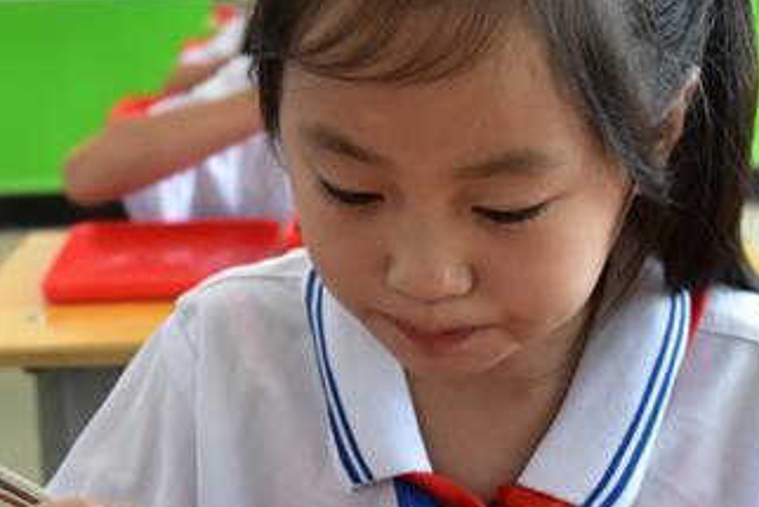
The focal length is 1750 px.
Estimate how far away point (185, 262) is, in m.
2.020
